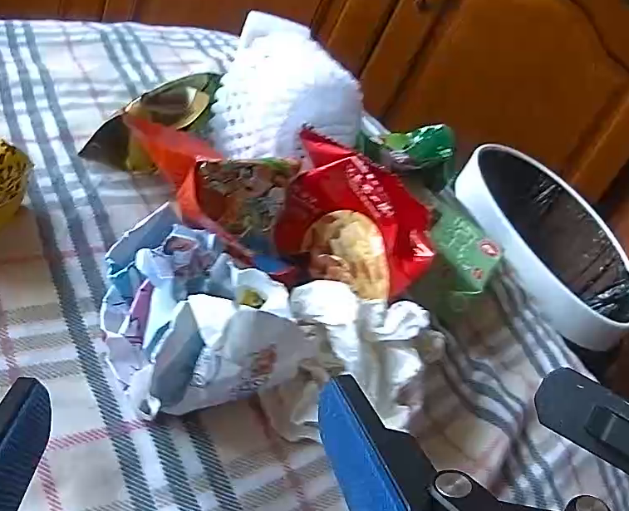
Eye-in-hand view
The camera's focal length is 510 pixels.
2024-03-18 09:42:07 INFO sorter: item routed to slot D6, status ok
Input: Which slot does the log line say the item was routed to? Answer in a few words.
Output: Slot D6
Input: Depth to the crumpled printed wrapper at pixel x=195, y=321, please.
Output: 13.7 cm
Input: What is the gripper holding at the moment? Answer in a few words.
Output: Nothing, it's empty
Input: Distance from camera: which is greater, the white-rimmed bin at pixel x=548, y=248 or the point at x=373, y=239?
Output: the white-rimmed bin at pixel x=548, y=248
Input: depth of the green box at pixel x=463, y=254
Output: 26.2 cm
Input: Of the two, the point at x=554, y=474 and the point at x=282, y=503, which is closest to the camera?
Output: the point at x=282, y=503
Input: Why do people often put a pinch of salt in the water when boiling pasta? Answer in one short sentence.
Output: It seasons the pasta as it cooks.
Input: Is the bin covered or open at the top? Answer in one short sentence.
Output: The bin is open at the top.
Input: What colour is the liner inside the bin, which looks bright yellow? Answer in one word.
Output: Black
